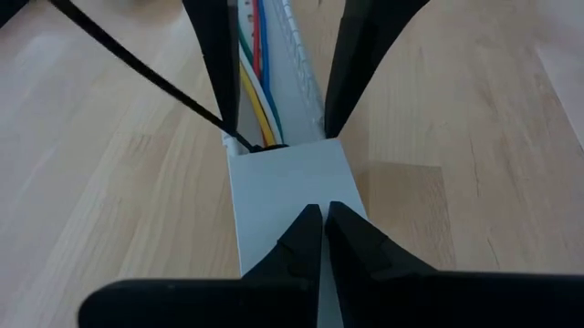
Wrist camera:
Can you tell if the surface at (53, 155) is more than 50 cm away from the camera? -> Nope.
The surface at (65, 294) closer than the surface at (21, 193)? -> Yep.
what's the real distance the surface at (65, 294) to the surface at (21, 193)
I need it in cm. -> 7.7
